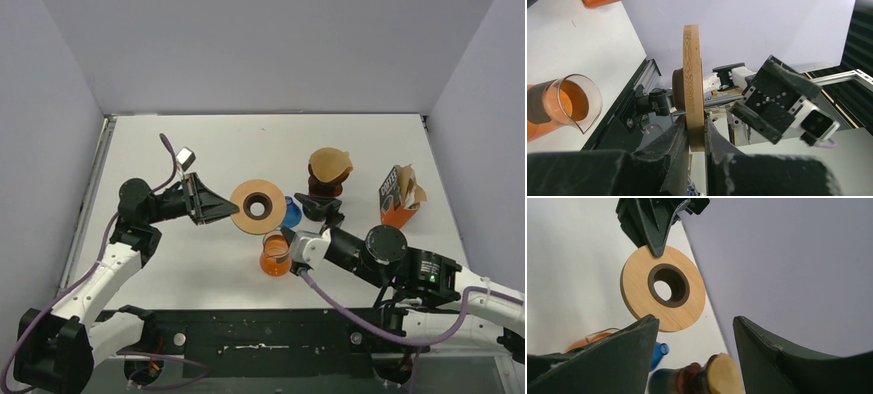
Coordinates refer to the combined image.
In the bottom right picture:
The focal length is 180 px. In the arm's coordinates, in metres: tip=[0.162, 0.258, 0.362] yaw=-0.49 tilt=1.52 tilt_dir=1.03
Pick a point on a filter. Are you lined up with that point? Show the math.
Filter: at (723, 373)
Going straight down, the gripper lands at: (559, 374)
Error right in the picture ≈ 0.236 m
Error up in the picture ≈ 0.010 m
Picture right, in the arm's axes = (cos(yaw), sin(yaw)) = (cos(-0.49), sin(-0.49)) = (0.882, -0.471)
Picture up, in the arm's axes = (-sin(yaw), cos(yaw)) = (0.471, 0.882)
Move = error right · picture right + error up · picture up = 0.236 · (0.882, -0.471) + 0.010 · (0.471, 0.882) = (0.213, -0.102) m
Target = tip + move = (0.162, 0.258) + (0.213, -0.102) = (0.375, 0.156) m
Length of the move = √(0.213² + (-0.102)²) = 0.236 m
Lined up (within 0.02 m)? 0.236 ≥ 0.02, so no
